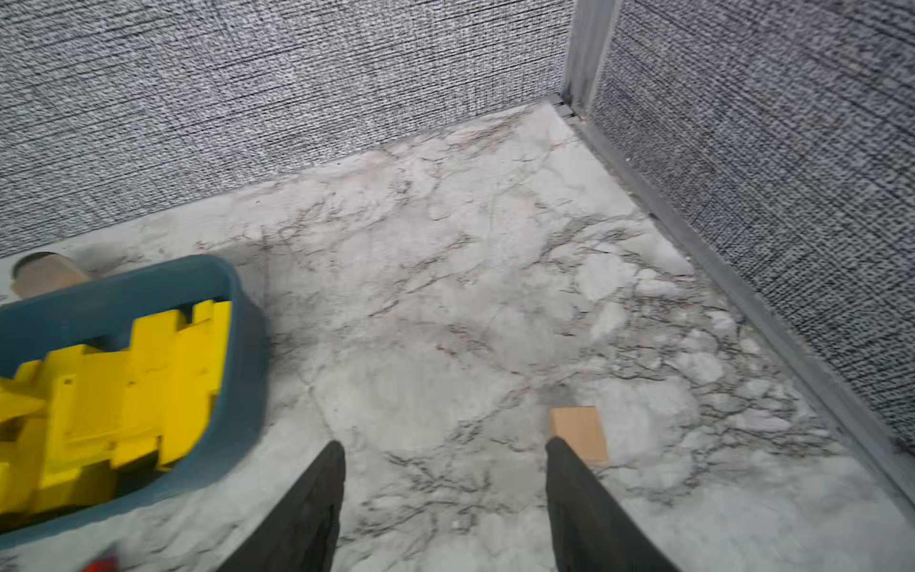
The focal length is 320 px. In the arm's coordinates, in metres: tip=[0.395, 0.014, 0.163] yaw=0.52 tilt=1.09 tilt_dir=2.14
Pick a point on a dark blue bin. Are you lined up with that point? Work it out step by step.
Dark blue bin: pixel (249, 346)
Spot straight below the gripper: (468, 496)
Offset right in the picture ≈ -0.163 m
Offset up in the picture ≈ 0.088 m
Picture right, in the arm's axes = (cos(yaw), sin(yaw)) = (cos(0.52), sin(0.52)) = (0.868, 0.497)
Picture up, in the arm's axes = (-sin(yaw), cos(yaw)) = (-0.497, 0.868)
Move = offset right × picture right + offset up × picture up = -0.163 × (0.868, 0.497) + 0.088 × (-0.497, 0.868) = (-0.185, -0.005) m
Target = tip + move = (0.395, 0.014) + (-0.185, -0.005) = (0.210, 0.009) m
Distance to move = √((-0.185)² + (-0.005)²) = 0.185 m
Lined up (within 0.02 m)? 0.185 ≥ 0.02, so no
